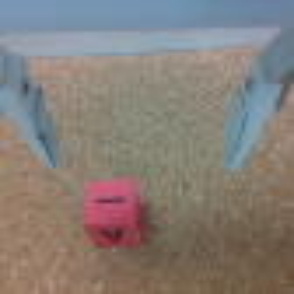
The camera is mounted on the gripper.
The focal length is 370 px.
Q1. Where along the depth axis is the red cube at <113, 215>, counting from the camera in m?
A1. approximately 0.242 metres

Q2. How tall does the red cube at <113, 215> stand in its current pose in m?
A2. approximately 0.036 metres

